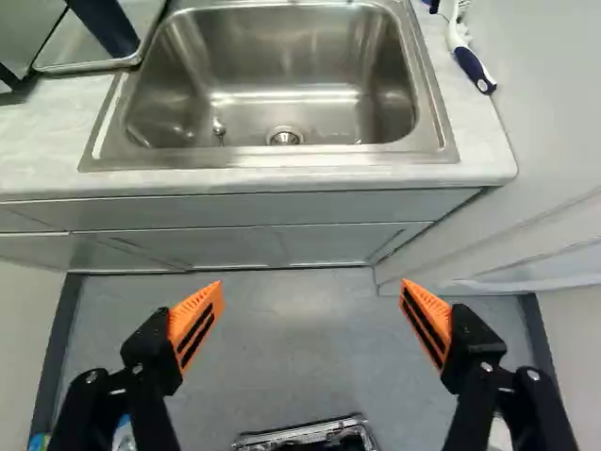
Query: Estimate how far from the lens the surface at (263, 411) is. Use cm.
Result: The surface at (263, 411) sits about 96.3 centimetres away.
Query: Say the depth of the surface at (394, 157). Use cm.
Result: About 36.9 centimetres.
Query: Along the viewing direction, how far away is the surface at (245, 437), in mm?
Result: Estimated at 919 millimetres.
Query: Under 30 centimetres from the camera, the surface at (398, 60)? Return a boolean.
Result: false
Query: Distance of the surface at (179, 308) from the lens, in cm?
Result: Looks like 14.5 centimetres.
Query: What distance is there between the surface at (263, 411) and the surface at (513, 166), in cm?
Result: About 121.3 centimetres.
